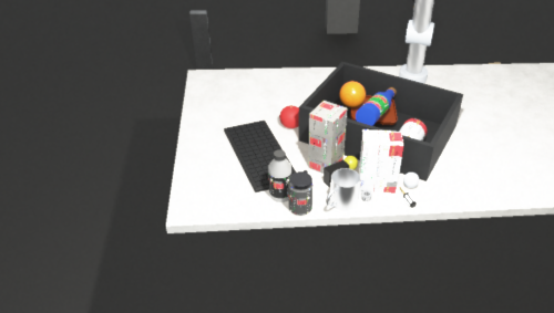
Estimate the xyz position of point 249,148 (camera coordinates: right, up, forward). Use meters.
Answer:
(-0.076, 0.022, 1.641)

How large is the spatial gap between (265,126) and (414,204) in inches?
20.76

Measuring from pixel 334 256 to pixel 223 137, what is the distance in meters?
1.016

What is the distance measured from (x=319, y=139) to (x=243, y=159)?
23.5cm

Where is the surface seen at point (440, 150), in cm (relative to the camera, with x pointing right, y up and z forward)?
(46.8, 1.7, 159.4)

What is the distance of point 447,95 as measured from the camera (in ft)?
5.523

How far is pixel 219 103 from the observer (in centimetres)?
186.0

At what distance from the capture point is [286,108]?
1.714 m

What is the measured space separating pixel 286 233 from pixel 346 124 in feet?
3.757

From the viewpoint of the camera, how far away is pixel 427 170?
4.972ft

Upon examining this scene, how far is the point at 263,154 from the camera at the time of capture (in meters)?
1.620

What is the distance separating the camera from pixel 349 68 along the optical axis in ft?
5.932

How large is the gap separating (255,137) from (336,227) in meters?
1.084

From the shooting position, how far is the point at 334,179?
1.462m

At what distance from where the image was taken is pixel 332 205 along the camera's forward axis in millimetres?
1437

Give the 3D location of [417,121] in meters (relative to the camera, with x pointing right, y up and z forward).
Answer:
(0.409, 0.105, 1.635)

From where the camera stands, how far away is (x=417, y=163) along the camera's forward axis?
1518mm
